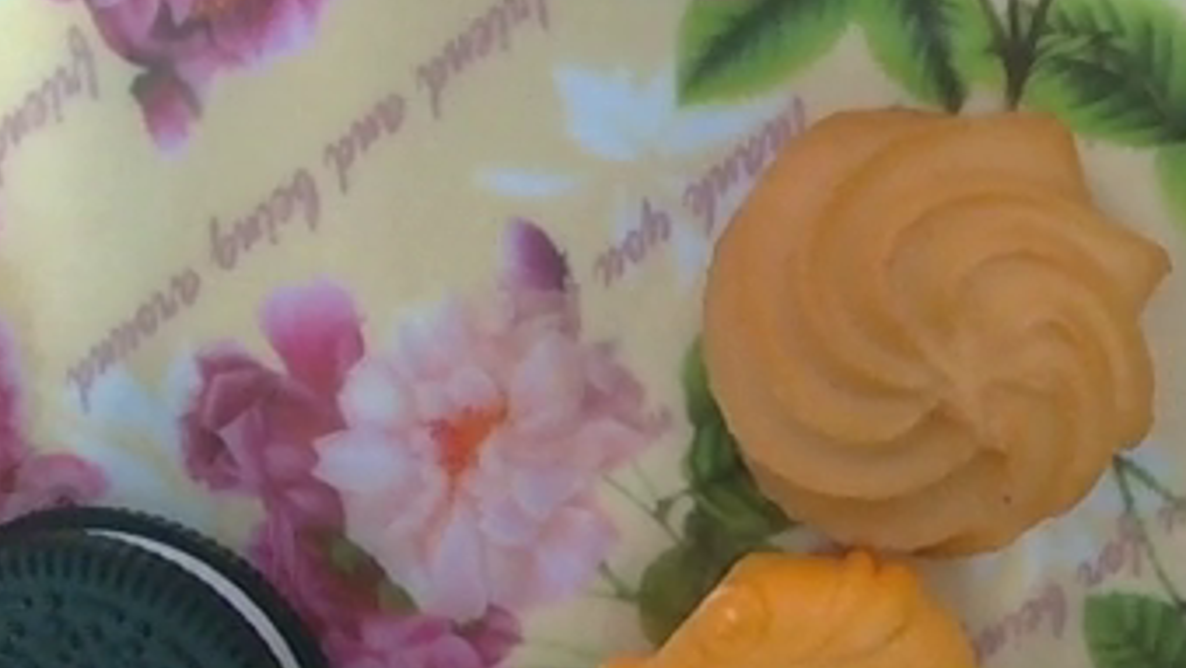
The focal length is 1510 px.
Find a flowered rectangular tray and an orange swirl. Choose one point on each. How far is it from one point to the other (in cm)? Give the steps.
Flowered rectangular tray: pixel (320, 1), depth ≈ 14.0 cm
Orange swirl: pixel (928, 281), depth ≈ 13.0 cm
Difference across the image ≈ 6.2 cm
Depth difference = 14.0 - 13.0 = 1.0 cm
Straight-line distance = sqrt(difference across the image^2 + depth difference^2) = sqrt(6.2^2 + 1.0^2) = 6.3 cm
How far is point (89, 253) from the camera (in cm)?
14.7
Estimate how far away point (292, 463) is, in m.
0.151
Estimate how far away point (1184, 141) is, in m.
0.137
